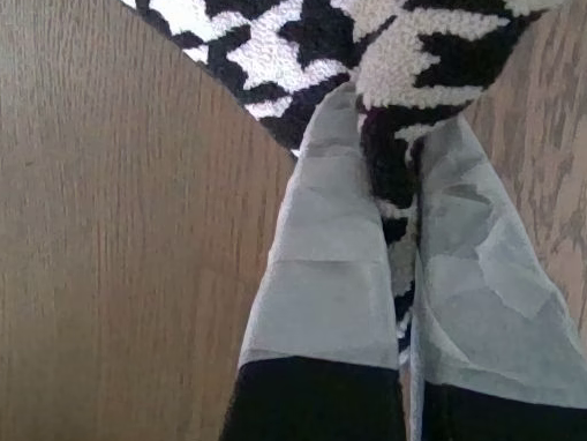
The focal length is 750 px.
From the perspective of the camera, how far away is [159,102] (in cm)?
36.3

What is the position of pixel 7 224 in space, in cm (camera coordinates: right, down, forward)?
(-17.0, 0.2, 45.1)

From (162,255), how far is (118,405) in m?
0.122

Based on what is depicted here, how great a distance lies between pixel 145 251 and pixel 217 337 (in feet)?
0.199

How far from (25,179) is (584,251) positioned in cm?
30.2

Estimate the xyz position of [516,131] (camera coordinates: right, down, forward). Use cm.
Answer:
(8.9, -3.6, 29.0)

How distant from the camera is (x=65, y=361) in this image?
477 mm

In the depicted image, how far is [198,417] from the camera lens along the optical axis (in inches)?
17.34

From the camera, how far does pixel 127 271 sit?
0.420 m

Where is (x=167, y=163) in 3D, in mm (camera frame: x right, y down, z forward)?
(-63, -30, 377)

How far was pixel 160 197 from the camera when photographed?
0.388 metres

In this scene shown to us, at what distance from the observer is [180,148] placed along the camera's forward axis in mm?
369

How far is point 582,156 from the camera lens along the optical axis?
28.2 cm

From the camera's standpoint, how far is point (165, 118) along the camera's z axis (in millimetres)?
366

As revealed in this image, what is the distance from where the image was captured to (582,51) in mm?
266

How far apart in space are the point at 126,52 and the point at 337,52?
26.7cm

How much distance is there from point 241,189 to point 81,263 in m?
0.127
